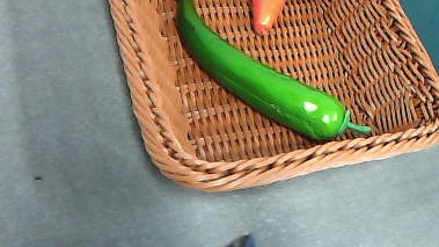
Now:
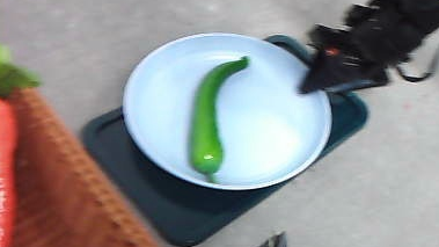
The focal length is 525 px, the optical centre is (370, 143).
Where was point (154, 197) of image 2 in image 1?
hidden
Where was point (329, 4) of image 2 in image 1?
out of view
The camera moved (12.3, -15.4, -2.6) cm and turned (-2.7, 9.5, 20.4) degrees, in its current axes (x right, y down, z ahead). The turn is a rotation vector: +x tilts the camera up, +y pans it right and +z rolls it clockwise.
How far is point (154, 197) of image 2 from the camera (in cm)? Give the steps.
In image 1: hidden, so can't triangulate
Estimated depth ≈ 47.6 cm
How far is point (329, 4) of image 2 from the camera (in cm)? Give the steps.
In image 1: out of view, so can't triangulate
Estimated depth ≈ 71.2 cm
